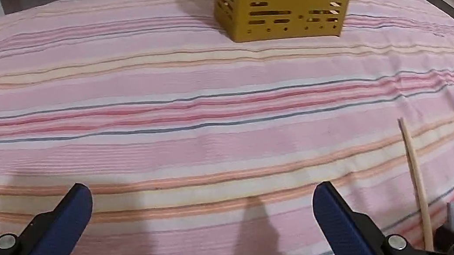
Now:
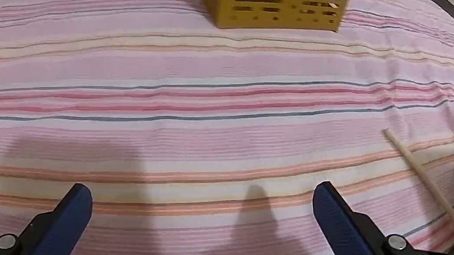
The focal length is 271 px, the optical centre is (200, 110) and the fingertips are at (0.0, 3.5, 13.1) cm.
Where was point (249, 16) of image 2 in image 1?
[262, 29]
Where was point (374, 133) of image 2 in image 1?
[388, 120]
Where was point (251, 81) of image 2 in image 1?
[276, 86]
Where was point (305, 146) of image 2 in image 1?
[333, 137]
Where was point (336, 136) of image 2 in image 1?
[356, 126]
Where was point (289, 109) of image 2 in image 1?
[314, 107]
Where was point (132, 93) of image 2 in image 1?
[167, 106]
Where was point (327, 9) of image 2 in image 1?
[330, 16]
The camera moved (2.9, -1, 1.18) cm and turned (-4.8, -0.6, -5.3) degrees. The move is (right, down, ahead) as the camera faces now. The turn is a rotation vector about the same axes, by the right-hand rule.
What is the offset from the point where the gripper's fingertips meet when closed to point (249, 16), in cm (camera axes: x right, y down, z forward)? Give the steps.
Same point in image 1: (262, 29)
Lens distortion: too large to triangulate
Estimated depth ≈ 25.6 cm
Right of the camera ≈ 4.8 cm
Down from the camera ≈ -9.4 cm
Offset = (right, down, depth) - fingertips = (4.8, -9.4, 25.6) - (0.0, 3.5, 13.1) = (4.8, -12.9, 12.5) cm
If I closed now, would that point be between the fingertips? no
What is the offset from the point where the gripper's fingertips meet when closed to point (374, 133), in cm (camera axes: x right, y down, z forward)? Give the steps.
Same point in image 1: (388, 120)
Lens distortion: too large to triangulate
Estimated depth ≈ 18.4 cm
Right of the camera ≈ 13.9 cm
Down from the camera ≈ 1.8 cm
Offset = (right, down, depth) - fingertips = (13.9, 1.8, 18.4) - (0.0, 3.5, 13.1) = (13.9, -1.7, 5.3) cm
If I closed now, would that point be between the fingertips? no
